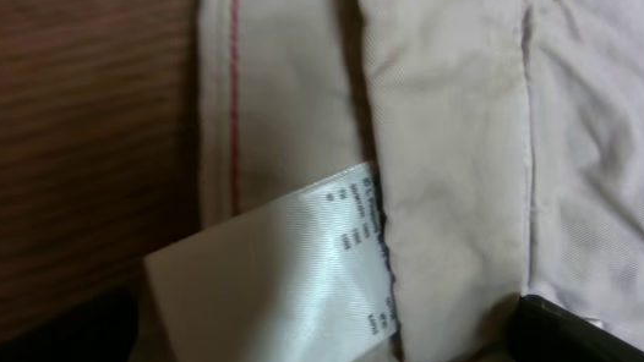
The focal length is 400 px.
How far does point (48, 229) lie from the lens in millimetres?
103

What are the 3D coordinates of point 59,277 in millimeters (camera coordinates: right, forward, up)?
(-68, 104, -25)

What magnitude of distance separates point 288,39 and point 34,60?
6.4cm

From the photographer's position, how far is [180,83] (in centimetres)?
10.5

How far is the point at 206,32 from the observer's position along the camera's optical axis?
0.329ft

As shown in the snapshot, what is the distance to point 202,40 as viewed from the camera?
101 mm

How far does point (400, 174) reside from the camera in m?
0.097

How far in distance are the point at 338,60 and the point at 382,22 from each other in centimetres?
1.4

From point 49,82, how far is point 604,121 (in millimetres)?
154

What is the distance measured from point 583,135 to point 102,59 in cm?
13.6

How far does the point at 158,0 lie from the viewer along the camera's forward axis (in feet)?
0.336

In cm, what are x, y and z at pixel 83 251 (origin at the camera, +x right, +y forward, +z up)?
(-6.2, 10.4, -1.8)

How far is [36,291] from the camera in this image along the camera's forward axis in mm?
103

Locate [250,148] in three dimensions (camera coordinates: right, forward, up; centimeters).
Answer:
(-1.8, 10.1, 0.8)

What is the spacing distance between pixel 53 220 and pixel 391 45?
97mm

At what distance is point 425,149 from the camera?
0.099 m

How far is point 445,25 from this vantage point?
103 millimetres
